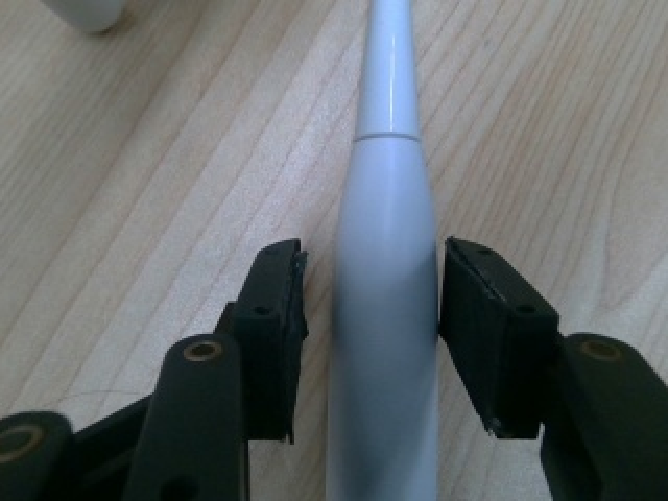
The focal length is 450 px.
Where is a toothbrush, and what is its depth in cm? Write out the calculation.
Location: (383, 370)
Endpoints: (336, 249), (435, 252)
Apparent size = √((435 - 336)² + (252 - 249)²) = 99 px
Real size ≈ 2.0 cm
Distance from the camera = focal length × real size / apparent size = 450 × 2.0 / 99 = 9.1 cm
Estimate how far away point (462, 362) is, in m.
0.087
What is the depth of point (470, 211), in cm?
11.8
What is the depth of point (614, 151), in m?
0.119
